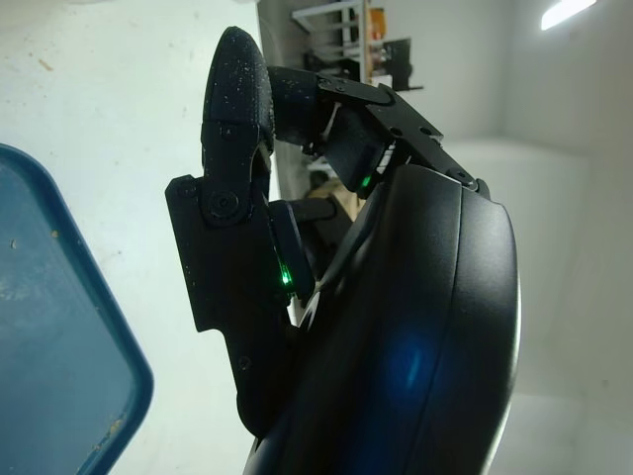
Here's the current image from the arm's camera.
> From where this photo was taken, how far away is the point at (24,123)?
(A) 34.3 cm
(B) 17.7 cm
B
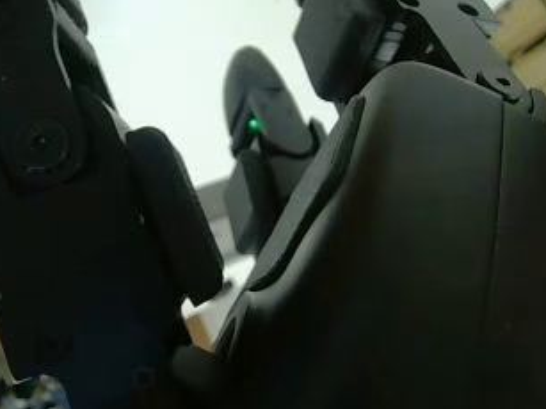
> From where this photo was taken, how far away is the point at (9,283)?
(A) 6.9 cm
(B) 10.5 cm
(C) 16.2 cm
A
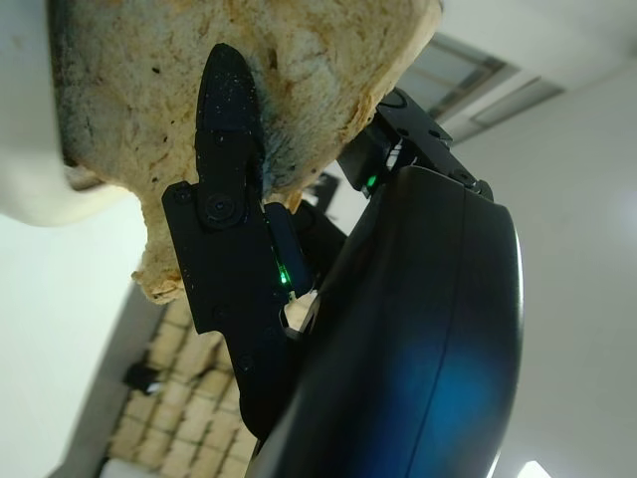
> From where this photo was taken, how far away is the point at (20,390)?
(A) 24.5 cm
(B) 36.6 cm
B
